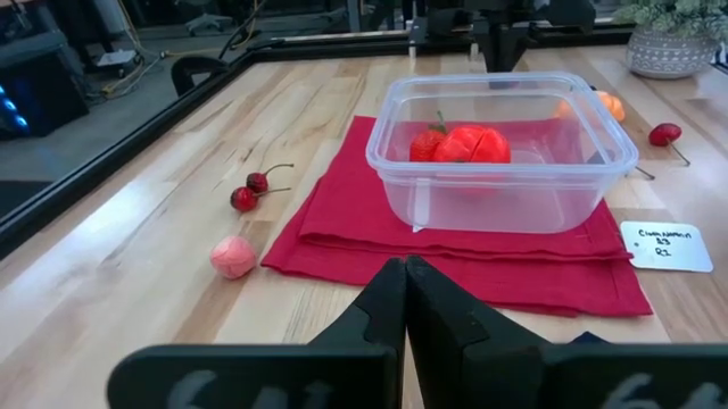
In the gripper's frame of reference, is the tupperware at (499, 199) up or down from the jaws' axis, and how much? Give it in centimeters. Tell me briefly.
Go 2.6 centimeters down.

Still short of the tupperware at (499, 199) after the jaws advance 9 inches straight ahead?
nope

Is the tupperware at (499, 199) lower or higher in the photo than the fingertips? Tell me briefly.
In the photo, the tupperware at (499, 199) appears higher than the fingertips.

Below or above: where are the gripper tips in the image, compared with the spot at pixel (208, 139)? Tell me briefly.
In the image, the gripper tips are below the spot at pixel (208, 139).

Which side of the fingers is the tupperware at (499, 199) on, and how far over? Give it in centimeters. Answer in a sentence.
Centering the tool tip on the tupperware at (499, 199) calls for a sideways translation of 8.1 centimeters to the right.

